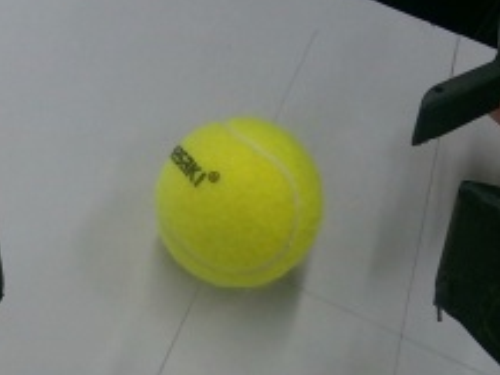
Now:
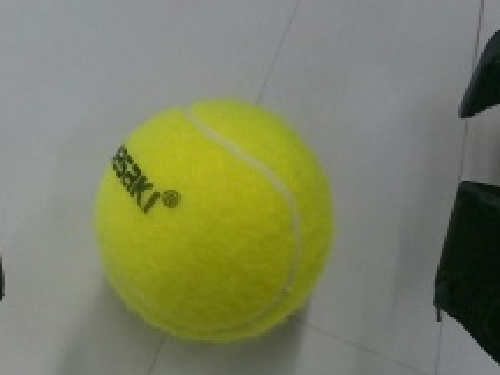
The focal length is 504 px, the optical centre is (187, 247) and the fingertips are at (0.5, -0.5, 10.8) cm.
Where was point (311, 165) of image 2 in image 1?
[308, 163]
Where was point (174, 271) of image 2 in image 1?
[213, 225]
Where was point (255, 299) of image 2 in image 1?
[267, 247]
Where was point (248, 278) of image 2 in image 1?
[263, 232]
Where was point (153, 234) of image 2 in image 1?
[201, 200]
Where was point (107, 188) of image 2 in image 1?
[167, 173]
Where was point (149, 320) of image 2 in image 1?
[190, 268]
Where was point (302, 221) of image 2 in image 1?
[300, 196]
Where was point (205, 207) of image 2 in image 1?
[236, 182]
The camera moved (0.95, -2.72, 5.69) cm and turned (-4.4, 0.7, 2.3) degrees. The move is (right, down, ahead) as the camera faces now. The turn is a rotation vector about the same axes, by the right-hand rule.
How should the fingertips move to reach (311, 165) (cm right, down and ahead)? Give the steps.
Match in image 1: (308, 163)
Lens distortion: small
With the camera's turn undone = (308, 163) rotated by (4.4, -0.7, -2.3) degrees = (299, 118)
Disparity in y = 118 - 165 = -47 px
Pixels from centre = 118 - 247 = -129 px
Depth = (focal length · move down - pixels from centre · move ahead) / disparity = (504 · (-2.72) - (-129) · 5.69) / (-47) = (-1370.88 - (-734.01)) / (-47) = -636.87 / (-47) = 13.6 cm
Right of the camera = (x - centre x) · depth / focal length = (311 - 187) · 13.6 / 504 = 3.3 cm
Down from the camera = (y - centre y) · depth / focal length = (165 - 247) · 13.6 / 504 = -2.2 cm
From the fingertips = (right, down, depth) - fingertips = (3.3, -2.2, 13.6) - (0.5, -0.5, 10.8) = (2.8, -1.7, 2.8) cm
Between the fingers? no
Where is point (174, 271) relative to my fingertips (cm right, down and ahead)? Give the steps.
Match in image 1: (213, 225)
Lens distortion: small
With the camera's turn undone = (213, 225) rotated by (4.4, -0.7, -2.3) degrees = (205, 185)
Disparity in y = 185 - 271 = -86 px
Pixels from centre = 185 - 247 = -62 px
Depth = (focal length · move down - pixels from centre · move ahead) / disparity = (504 · (-2.72) - (-62) · 5.69) / (-86) = (-1370.88 - (-352.78)) / (-86) = -1018.1 / (-86) = 11.8 cm
Right of the camera = (x - centre x) · depth / focal length = (174 - 187) · 11.8 / 504 = -0.3 cm
Down from the camera = (y - centre y) · depth / focal length = (271 - 247) · 11.8 / 504 = 0.6 cm
From the fingertips = (right, down, depth) - fingertips = (-0.3, 0.6, 11.8) - (0.5, -0.5, 10.8) = (-0.8, 1.1, 1.0) cm
Between the fingers? maybe
